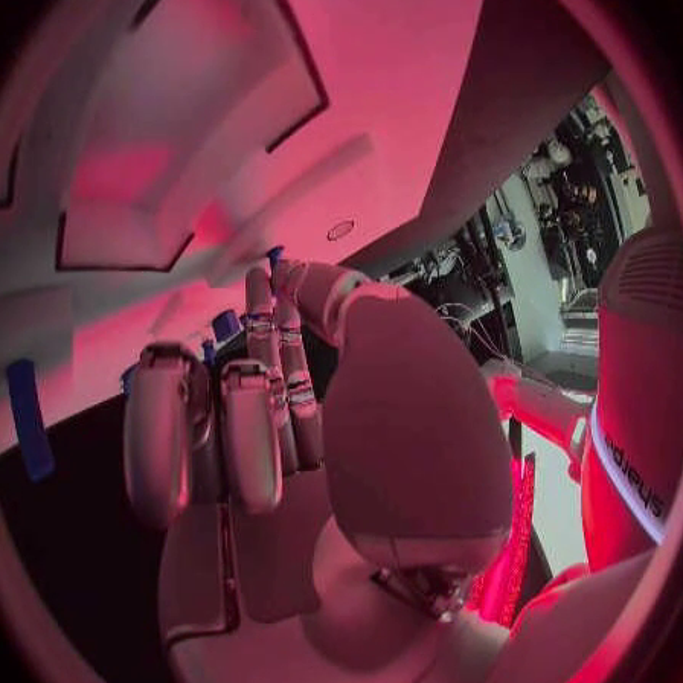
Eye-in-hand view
measured depth of the spot at pixel 331,157: 0.077 meters
the spot at pixel 397,173 to the spot at pixel 288,240 straight line: 0.079 meters
which farther the spot at pixel 497,372 or the spot at pixel 290,234: the spot at pixel 497,372
excess range of the spot at pixel 397,173 relative to the spot at pixel 302,186: 0.031 meters
the spot at pixel 325,141 or the spot at pixel 288,240 farther away: the spot at pixel 288,240
